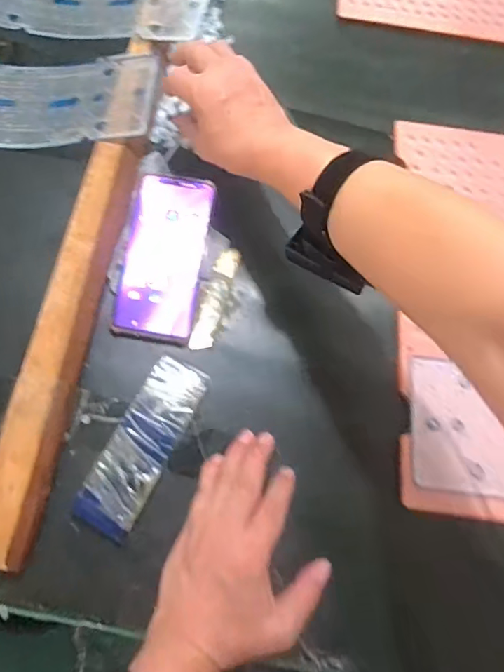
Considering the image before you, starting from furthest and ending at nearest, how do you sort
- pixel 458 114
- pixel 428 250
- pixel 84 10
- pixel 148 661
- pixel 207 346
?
1. pixel 458 114
2. pixel 84 10
3. pixel 207 346
4. pixel 148 661
5. pixel 428 250

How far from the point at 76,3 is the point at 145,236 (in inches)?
12.12

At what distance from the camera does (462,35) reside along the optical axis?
600 millimetres

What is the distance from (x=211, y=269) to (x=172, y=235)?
5.0 cm

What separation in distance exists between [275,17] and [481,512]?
21.84 inches

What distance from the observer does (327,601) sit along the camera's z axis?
1.506 ft

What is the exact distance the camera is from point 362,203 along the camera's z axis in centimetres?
32.7

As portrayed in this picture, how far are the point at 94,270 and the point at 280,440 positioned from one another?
0.22 metres

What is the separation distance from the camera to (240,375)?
47.5cm

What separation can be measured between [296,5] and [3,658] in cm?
123.6

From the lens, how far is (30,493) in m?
0.40

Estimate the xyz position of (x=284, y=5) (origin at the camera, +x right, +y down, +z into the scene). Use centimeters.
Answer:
(4.1, -40.6, 57.8)

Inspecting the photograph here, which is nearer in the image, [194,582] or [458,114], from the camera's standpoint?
[194,582]

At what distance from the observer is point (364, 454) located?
1.981 ft

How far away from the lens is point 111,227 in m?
0.47

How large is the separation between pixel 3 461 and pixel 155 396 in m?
0.13

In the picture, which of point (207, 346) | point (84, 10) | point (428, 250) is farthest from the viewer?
point (84, 10)

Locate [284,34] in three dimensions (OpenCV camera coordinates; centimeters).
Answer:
(4.0, -36.5, 57.3)

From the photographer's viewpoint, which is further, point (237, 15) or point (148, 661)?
point (237, 15)

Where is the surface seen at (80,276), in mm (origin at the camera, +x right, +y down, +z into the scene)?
(-153, -55, 441)

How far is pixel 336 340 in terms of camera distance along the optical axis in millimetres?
613

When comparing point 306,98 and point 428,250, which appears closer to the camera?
point 428,250

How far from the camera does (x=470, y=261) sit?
0.28 meters
